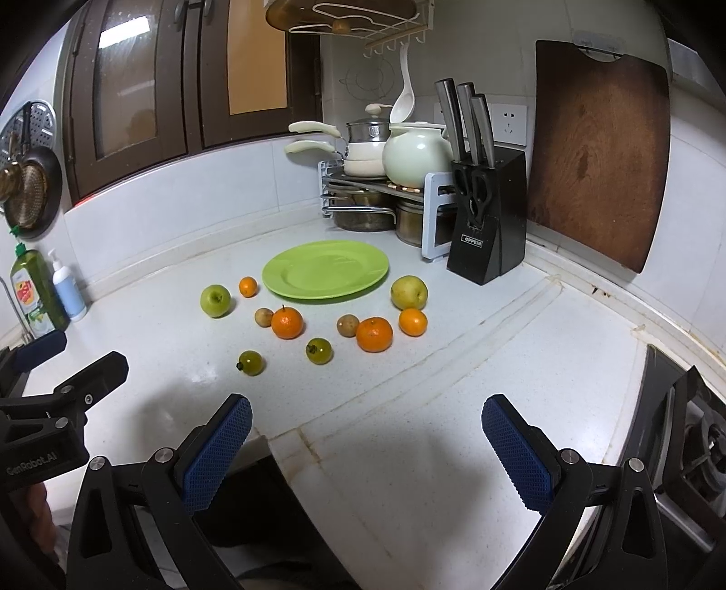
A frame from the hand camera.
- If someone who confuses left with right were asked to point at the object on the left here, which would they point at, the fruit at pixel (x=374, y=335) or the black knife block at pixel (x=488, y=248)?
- The black knife block.
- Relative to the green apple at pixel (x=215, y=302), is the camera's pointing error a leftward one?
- No.
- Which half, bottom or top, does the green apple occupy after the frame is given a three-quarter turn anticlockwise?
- Top.
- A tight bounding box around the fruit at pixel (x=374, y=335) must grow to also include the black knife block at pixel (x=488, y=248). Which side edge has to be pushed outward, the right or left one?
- Right.
